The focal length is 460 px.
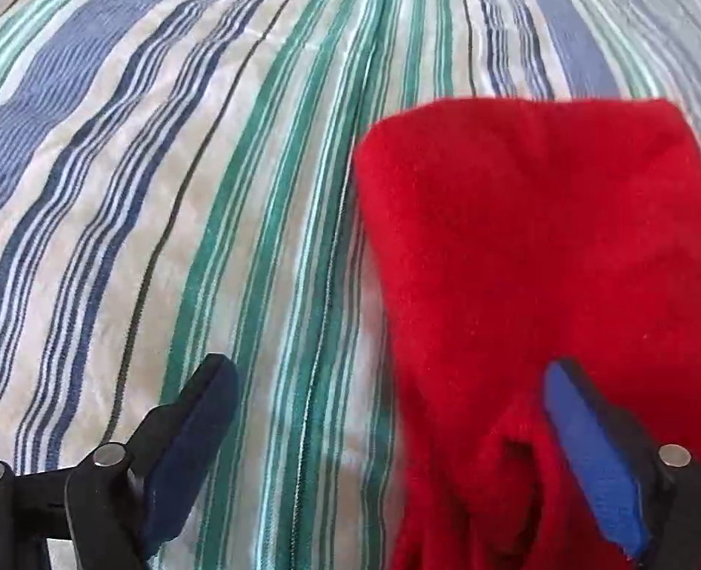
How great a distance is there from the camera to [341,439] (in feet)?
0.443

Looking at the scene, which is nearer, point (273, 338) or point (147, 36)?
point (273, 338)

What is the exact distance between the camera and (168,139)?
17.4cm

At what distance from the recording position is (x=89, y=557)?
5.0 centimetres

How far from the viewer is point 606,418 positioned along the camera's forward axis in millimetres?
83

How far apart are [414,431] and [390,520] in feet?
0.097

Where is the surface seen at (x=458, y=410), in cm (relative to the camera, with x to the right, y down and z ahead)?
(3.1, 3.8, 13.0)

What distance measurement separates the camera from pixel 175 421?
8.6cm

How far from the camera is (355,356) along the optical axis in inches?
5.87

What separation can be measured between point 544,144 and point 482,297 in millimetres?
88

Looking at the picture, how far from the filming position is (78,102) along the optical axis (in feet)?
0.571

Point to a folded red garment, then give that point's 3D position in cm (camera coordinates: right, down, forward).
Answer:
[550, 282], at (7.3, 0.0, 15.6)

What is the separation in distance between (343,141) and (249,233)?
0.064 meters

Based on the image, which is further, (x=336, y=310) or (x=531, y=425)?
(x=336, y=310)

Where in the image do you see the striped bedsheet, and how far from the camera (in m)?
(135, 117), 0.176 m

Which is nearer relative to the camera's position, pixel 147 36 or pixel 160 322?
pixel 160 322

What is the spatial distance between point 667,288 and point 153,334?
0.189 metres

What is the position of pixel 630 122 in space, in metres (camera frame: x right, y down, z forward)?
(0.150, -0.084, 0.200)

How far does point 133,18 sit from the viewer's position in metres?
0.209
